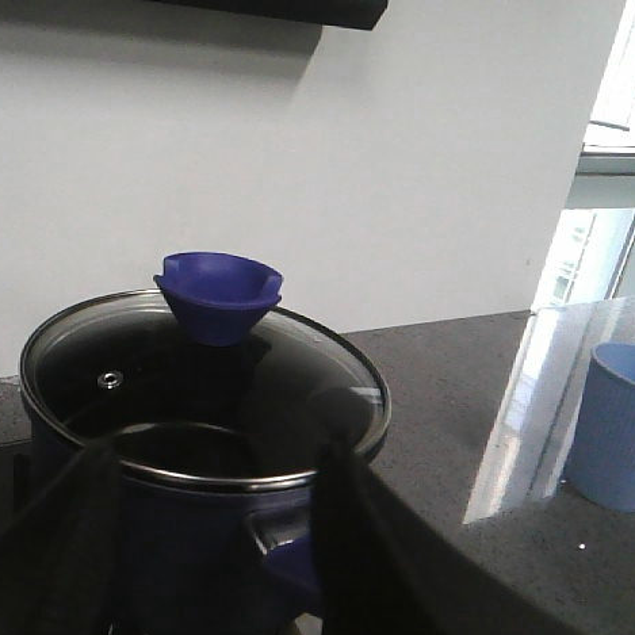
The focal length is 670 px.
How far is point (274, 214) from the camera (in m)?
0.60
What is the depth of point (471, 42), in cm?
61.1
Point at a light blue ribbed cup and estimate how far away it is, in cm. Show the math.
Location: (608, 467)
Edges: (609, 343), (609, 508)
Apparent size = 508 − 343 = 165 px
Physical size ≈ 11.9 cm
Depth = focal length × physical size / apparent size = 670 × 11.9 / 165 = 48.3 cm
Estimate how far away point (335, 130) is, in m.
0.59
